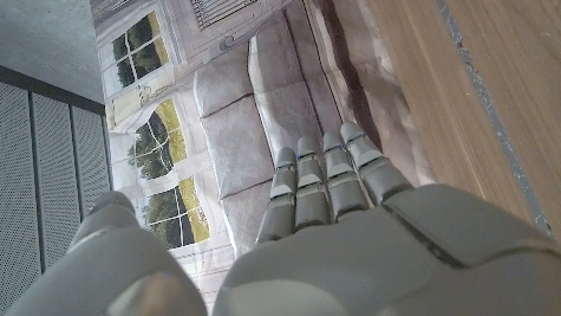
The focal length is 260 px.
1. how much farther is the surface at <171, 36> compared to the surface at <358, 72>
20.4 cm
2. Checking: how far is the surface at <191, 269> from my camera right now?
65.0 cm
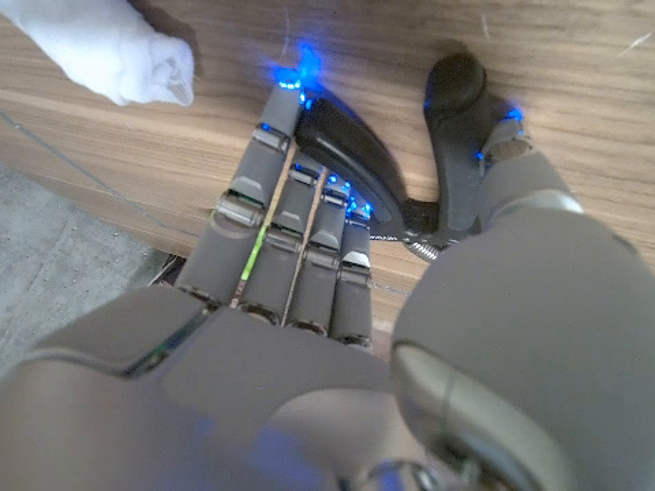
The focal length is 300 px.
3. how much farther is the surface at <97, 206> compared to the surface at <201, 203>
19.5 cm
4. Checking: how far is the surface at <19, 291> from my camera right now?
53.4 cm
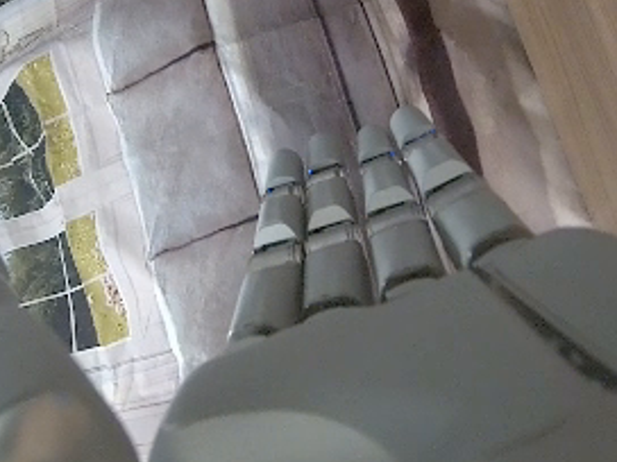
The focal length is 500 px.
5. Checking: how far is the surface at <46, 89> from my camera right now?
59.6 cm
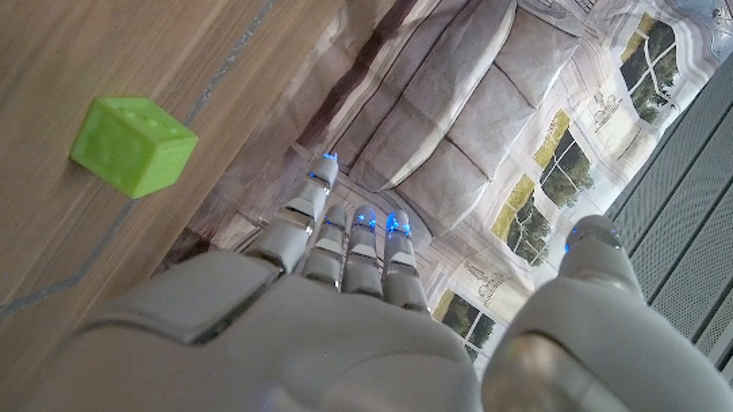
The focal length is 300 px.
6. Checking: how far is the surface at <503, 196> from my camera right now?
66.1 cm
